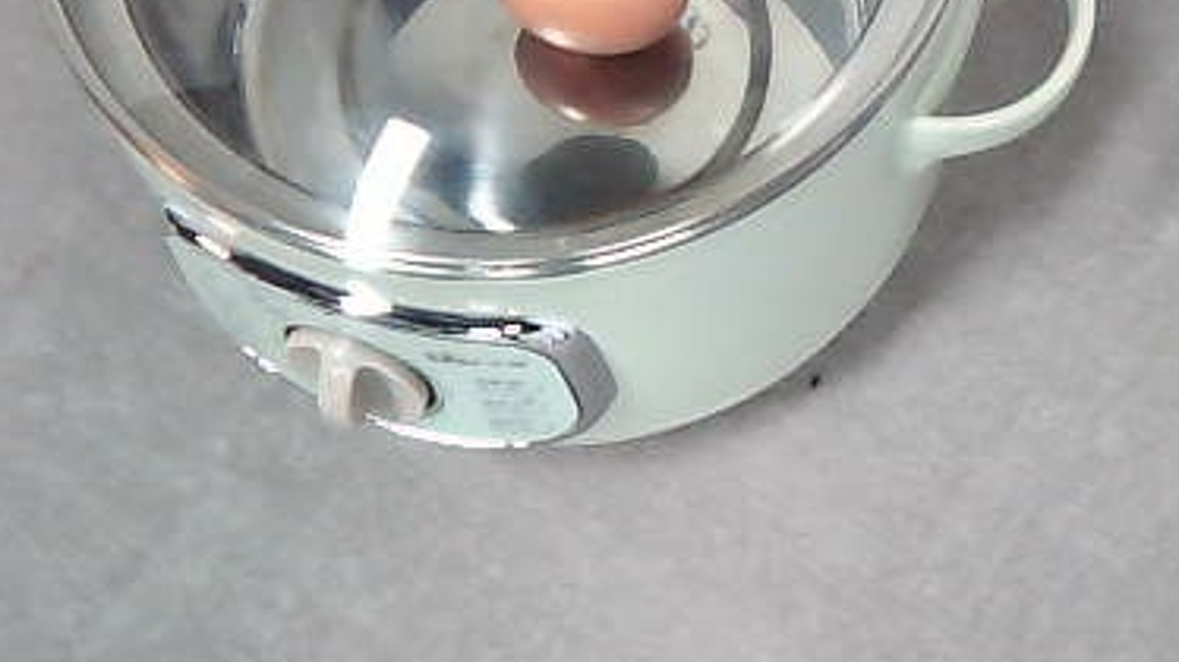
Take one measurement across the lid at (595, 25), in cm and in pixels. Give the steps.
True span ≈ 20.9 cm
Edges: (61, 25), (931, 25)
Apparent span = 931 − 61 = 870 px
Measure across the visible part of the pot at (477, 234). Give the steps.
True span ≈ 22.7 cm
Edges: (105, 111), (1051, 111)
Apparent span = 1051 − 105 = 946 px
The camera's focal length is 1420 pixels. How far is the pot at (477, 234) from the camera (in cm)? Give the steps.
Distance = focal length × true span / apparent span = 1420 × 22.7 / 946 = 34.1 cm
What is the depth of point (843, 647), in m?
0.44
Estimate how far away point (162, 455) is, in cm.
45.4
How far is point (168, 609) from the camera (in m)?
0.44
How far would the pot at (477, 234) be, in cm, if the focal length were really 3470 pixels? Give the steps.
Distance = focal length × true span / apparent span = 3470 × 22.7 / 946 = 83.3 cm
